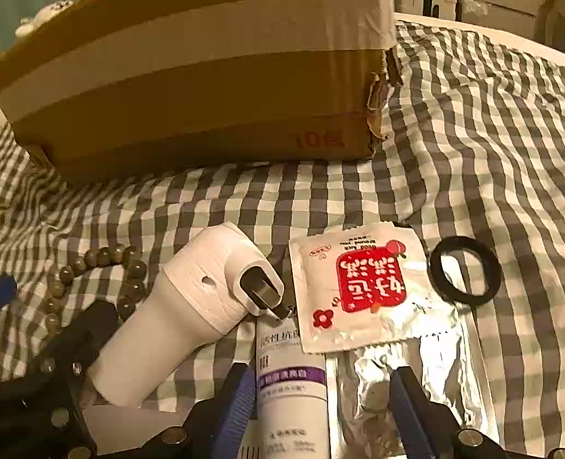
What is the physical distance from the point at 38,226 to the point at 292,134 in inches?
8.86

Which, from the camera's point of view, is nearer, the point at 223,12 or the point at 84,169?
the point at 223,12

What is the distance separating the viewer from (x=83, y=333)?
129mm

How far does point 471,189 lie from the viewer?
0.573ft

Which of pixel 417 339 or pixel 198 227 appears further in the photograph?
pixel 198 227

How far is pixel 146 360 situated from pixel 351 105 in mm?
162

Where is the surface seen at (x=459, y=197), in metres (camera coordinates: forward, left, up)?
(0.174, -0.102, 0.021)

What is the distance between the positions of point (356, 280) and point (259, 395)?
0.066 metres

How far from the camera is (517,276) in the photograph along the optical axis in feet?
0.451

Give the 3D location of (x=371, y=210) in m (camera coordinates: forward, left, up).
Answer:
(0.180, -0.049, 0.011)

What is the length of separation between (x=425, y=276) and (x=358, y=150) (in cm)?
8.9

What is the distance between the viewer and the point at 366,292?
14.2 cm

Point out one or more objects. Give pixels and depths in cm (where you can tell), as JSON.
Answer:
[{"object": "purple band", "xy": [293, 374]}, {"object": "crumpled foil blister pack", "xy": [377, 388], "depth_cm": 12.0}, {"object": "black ring", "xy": [465, 271]}, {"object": "red label", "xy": [361, 285], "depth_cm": 14.4}]

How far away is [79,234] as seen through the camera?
209 millimetres

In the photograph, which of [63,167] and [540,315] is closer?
[540,315]

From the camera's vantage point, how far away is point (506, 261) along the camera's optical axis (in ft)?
0.469

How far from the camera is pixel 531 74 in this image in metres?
0.246

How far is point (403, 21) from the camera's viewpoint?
327 millimetres
